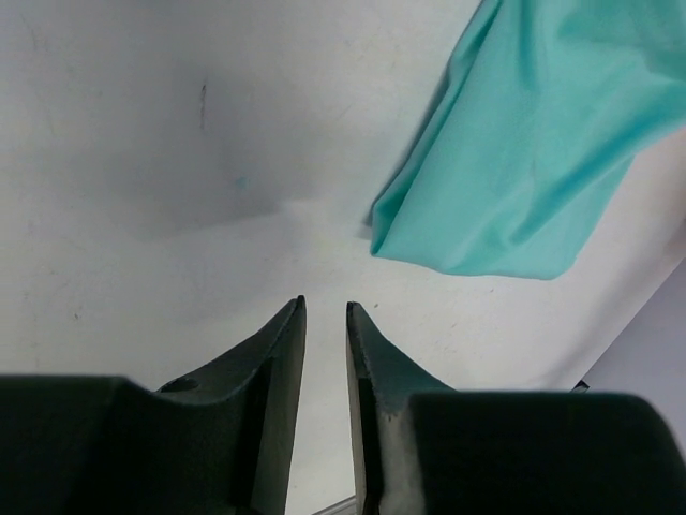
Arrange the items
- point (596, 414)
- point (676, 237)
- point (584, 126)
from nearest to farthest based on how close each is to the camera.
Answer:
point (596, 414) < point (584, 126) < point (676, 237)

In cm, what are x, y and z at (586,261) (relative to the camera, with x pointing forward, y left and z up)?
(40.9, -24.1, -0.1)

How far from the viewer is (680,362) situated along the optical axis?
0.687 meters

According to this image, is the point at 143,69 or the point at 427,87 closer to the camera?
the point at 143,69

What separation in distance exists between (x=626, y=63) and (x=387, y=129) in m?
0.139

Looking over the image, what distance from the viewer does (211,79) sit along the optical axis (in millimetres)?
136

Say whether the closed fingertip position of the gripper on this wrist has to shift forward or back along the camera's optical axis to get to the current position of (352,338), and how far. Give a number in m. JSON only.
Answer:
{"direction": "back", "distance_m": 0.039}

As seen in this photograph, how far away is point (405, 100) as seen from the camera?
18.1 centimetres

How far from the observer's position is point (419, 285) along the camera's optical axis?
273 mm

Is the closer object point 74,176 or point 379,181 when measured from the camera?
point 74,176

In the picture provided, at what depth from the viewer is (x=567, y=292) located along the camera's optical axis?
1.413 feet

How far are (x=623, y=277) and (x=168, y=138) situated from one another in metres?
0.548

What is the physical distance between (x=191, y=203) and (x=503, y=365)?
0.405 metres

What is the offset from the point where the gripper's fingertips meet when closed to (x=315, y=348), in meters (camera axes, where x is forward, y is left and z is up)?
(0.104, 0.010, -0.035)

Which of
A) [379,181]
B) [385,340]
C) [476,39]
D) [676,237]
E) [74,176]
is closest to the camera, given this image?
[385,340]

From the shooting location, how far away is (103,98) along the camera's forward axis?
0.123 m

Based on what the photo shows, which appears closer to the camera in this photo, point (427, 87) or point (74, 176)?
point (74, 176)

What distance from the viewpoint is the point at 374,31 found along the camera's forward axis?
15.5cm

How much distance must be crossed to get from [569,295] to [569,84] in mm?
292

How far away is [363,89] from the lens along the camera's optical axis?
167mm

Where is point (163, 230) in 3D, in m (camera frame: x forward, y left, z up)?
(0.157, 0.067, 0.011)

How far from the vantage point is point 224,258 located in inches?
7.07

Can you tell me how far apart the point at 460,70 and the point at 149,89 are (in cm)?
12.2

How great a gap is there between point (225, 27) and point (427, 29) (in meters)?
0.082

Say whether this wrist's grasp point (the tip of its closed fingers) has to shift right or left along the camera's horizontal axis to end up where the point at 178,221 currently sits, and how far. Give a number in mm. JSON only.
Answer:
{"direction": "left", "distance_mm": 56}

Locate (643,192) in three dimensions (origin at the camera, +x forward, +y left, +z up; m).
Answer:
(0.382, -0.279, 0.062)

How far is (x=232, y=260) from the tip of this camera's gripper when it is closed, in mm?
56
